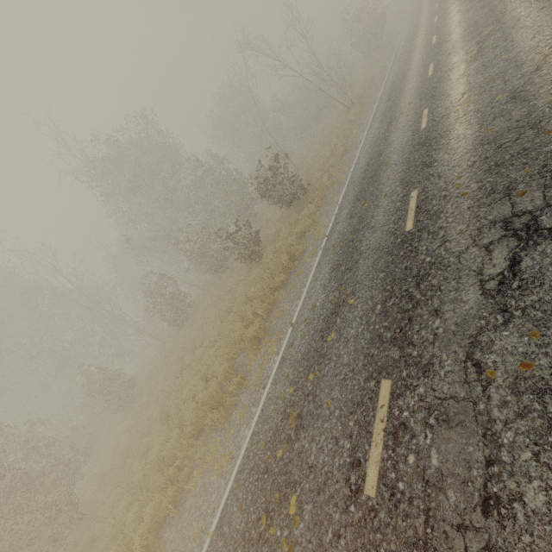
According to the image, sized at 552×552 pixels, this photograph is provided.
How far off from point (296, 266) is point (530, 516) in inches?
366

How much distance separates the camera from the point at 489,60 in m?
8.23

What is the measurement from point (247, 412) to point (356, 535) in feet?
14.9

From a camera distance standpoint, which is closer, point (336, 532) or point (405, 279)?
point (336, 532)

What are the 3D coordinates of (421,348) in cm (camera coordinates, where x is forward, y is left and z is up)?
(412, -217, -108)

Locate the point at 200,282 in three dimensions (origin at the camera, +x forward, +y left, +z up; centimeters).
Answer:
(2683, 734, -63)

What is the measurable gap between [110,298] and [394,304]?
23.2 m

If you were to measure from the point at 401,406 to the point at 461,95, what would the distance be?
9.19m

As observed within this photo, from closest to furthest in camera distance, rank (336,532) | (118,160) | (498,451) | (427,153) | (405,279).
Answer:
(498,451) → (336,532) → (405,279) → (427,153) → (118,160)

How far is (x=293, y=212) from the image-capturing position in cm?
1623

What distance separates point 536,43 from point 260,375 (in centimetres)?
1113

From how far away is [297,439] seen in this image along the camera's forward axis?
198 inches

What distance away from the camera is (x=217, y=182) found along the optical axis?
77.6 feet

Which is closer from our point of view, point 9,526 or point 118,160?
point 9,526

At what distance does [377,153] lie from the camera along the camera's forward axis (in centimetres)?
1105

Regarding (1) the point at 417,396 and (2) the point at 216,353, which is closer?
(1) the point at 417,396

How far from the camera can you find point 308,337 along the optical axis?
6.86m

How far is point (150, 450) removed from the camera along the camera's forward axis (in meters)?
11.4

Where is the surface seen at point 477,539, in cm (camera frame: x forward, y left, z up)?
(250, -182, -239)

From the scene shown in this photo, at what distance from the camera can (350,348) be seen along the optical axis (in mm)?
5348

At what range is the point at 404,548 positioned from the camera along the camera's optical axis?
2859 millimetres

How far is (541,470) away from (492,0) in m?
17.3

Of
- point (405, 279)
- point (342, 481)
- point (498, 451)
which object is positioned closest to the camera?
point (498, 451)
